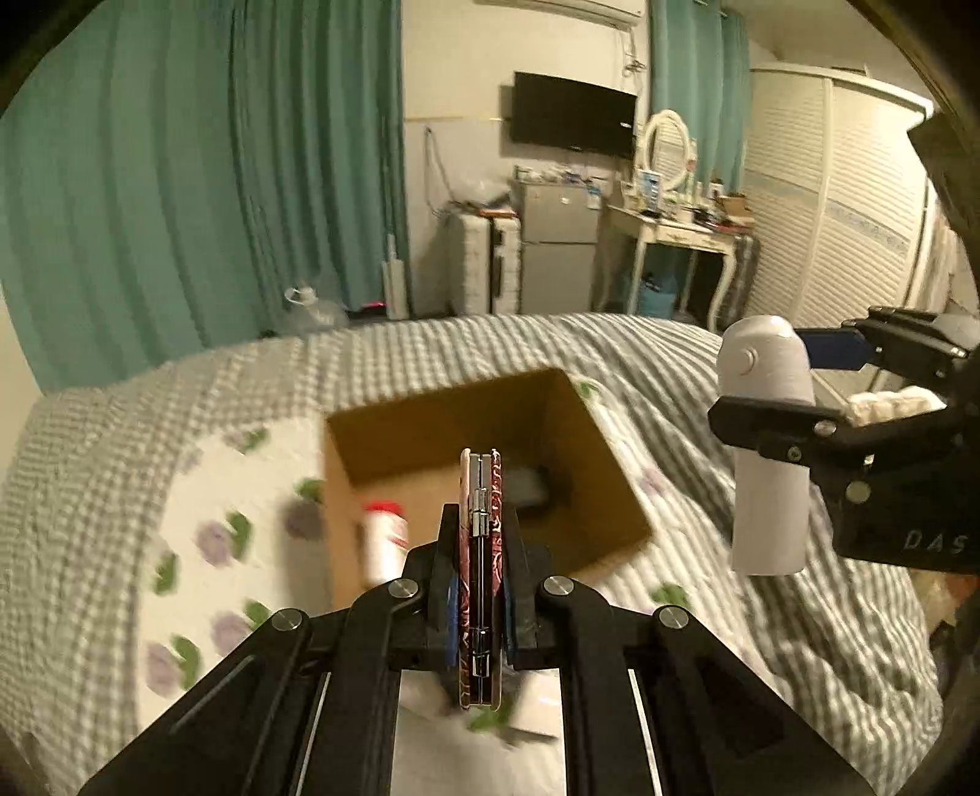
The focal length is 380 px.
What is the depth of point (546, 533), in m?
0.336
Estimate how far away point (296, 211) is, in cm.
167.1
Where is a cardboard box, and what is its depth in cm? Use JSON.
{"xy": [399, 449], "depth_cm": 34.6}
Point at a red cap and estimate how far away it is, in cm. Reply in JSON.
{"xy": [389, 507], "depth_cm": 32.1}
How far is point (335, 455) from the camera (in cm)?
30.5
